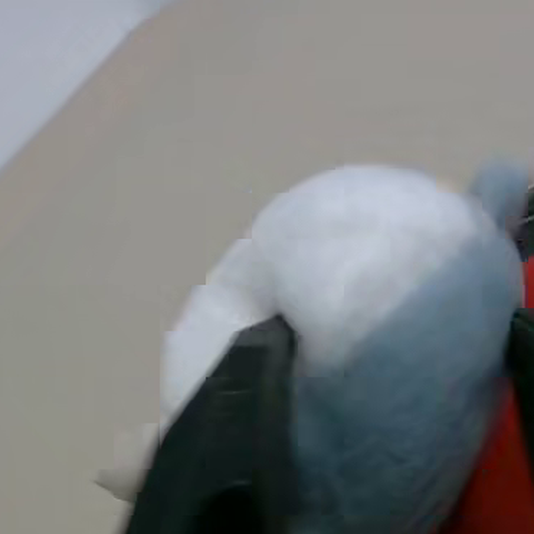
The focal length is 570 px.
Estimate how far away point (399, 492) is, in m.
0.089
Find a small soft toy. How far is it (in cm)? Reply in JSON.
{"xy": [393, 269], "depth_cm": 8.6}
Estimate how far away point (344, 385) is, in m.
0.085
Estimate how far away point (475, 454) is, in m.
0.099
